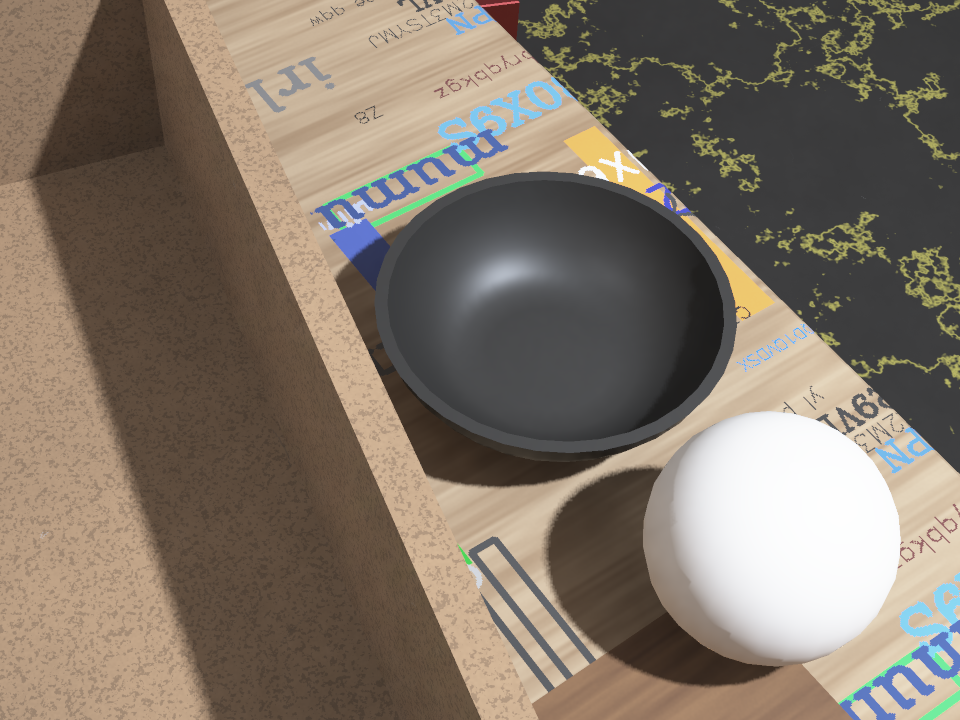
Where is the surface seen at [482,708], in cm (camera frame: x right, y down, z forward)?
(0.0, 5.6, 25.4)

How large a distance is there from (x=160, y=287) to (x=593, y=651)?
142 mm

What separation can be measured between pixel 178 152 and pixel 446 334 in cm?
8.5

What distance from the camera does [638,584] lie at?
13.96 inches

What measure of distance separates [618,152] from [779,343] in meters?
0.07

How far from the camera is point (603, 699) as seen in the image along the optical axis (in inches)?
13.26

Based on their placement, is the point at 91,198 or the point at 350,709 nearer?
the point at 350,709

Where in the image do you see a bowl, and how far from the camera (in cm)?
[555,315], 39.5 cm

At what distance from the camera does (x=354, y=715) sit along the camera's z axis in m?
0.33

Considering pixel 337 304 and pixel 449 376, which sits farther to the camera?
pixel 449 376

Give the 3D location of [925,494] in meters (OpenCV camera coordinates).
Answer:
(0.105, 0.032, 0.373)

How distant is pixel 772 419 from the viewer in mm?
324

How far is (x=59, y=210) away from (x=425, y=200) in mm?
95

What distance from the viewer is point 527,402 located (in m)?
0.38

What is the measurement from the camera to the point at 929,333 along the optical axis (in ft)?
4.92

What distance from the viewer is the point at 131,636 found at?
33.8cm

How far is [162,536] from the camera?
0.35 metres

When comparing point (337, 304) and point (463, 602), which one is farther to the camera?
point (337, 304)
